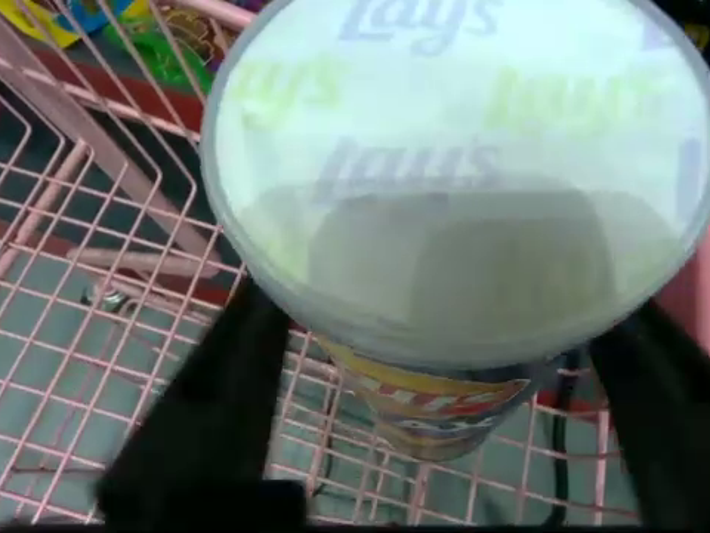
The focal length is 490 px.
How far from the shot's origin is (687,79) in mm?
72

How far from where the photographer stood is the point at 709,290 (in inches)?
5.76

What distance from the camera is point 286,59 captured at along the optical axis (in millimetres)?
82

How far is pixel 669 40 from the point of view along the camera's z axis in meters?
0.073

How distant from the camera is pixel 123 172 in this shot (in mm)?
396
